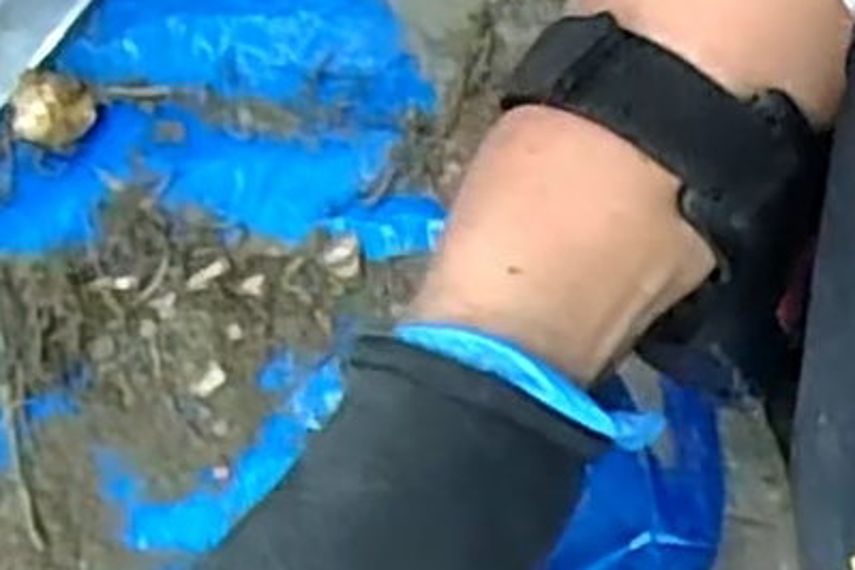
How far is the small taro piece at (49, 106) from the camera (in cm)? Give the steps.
Endpoints: (9, 110), (100, 110)
Real size ~ 2.8 cm
Apparent size = 100 - 9 = 91 px
Focal length ~ 1510 px
Depth = focal length * real size / apparent size = 1510 * 2.8 / 91 = 46.5 cm
